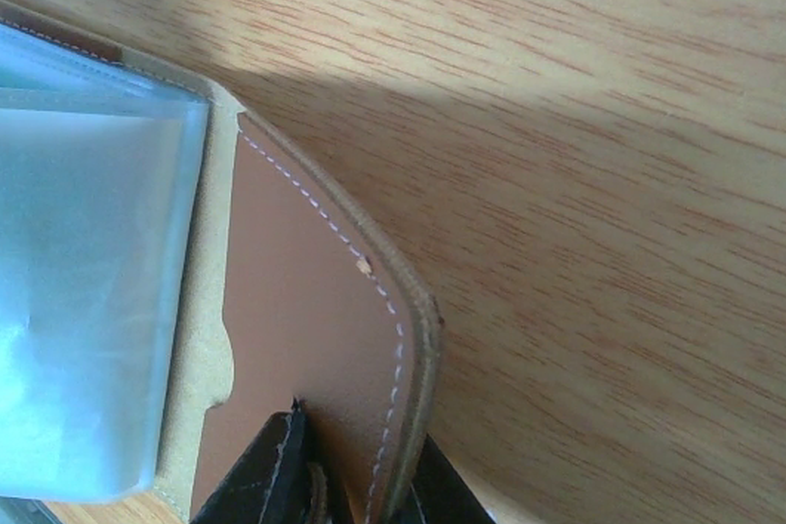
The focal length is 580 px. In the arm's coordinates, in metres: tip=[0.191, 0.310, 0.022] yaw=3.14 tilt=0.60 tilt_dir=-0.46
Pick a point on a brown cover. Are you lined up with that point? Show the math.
Brown cover: at (332, 321)
Spot straight below the gripper: (342, 443)
Gap right in the picture ≈ 0.001 m
Gap up in the picture ≈ 0.022 m
Picture right, in the arm's axes = (cos(yaw), sin(yaw)) = (cos(3.14), sin(3.14)) = (-1.000, 0.002)
Picture up, in the arm's axes = (-sin(yaw), cos(yaw)) = (-0.002, -1.000)
Move = gap right × picture right + gap up × picture up = 0.001 × (-1.000, 0.002) + 0.022 × (-0.002, -1.000) = (-0.001, -0.022) m
Target = tip + move = (0.191, 0.310) + (-0.001, -0.022) = (0.190, 0.288) m
Distance to move = √((-0.001)² + (-0.022)²) = 0.022 m
Lined up (within 0.02 m)? 0.022 ≥ 0.02, so no
